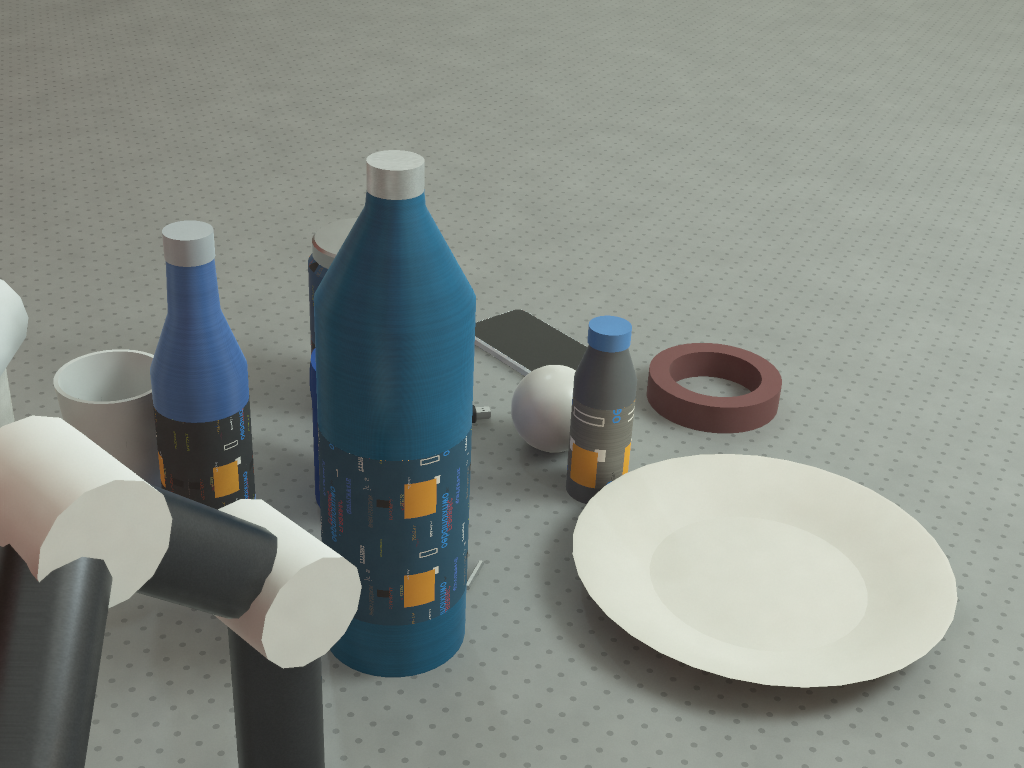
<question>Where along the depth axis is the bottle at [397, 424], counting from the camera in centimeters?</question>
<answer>72.3 centimeters from the camera.</answer>
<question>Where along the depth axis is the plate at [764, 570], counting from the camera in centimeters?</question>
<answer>91.2 centimeters from the camera.</answer>
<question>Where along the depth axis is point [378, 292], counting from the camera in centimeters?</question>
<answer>69.5 centimeters from the camera.</answer>
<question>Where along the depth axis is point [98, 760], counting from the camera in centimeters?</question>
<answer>74.2 centimeters from the camera.</answer>
